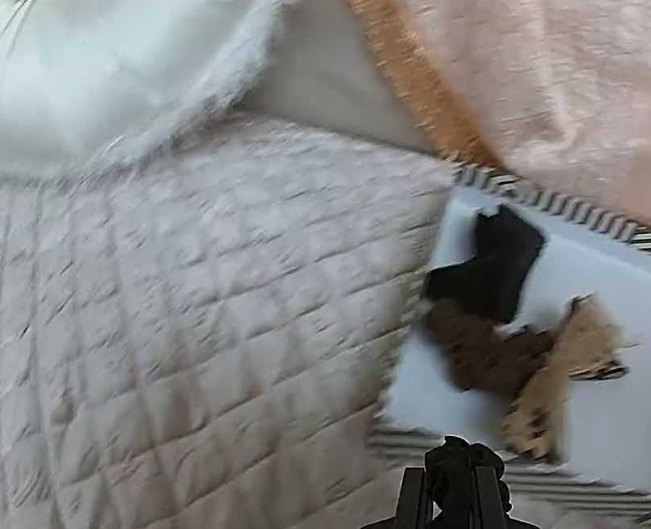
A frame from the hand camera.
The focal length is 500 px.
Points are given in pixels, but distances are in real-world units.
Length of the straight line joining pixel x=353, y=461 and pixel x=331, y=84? 37.3 cm
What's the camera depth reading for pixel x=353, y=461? 22.4 cm
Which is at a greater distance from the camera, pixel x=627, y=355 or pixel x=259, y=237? pixel x=259, y=237
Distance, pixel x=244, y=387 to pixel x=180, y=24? 25.7 cm
